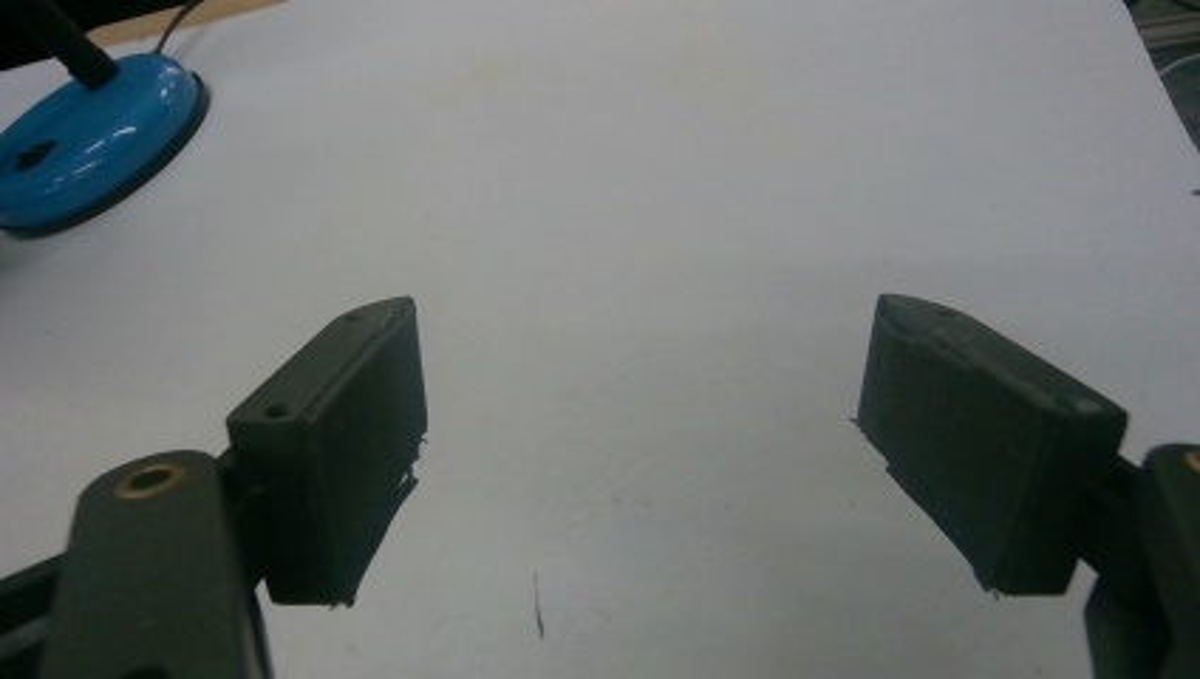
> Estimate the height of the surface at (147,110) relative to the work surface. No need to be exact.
Its height is 2 centimetres.
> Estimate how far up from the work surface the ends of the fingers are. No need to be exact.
The tips are 6 centimetres up.
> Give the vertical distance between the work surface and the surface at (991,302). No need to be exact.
Its height is 0 centimetres.
